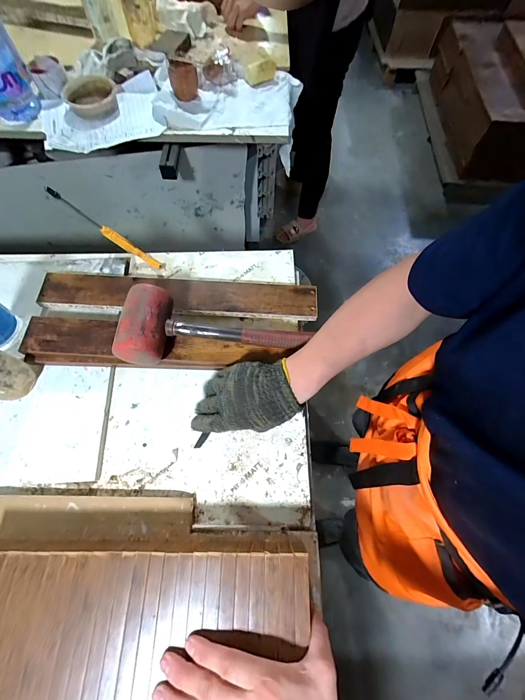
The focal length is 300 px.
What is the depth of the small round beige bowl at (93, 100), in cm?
74.4
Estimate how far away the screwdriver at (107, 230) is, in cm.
53.8
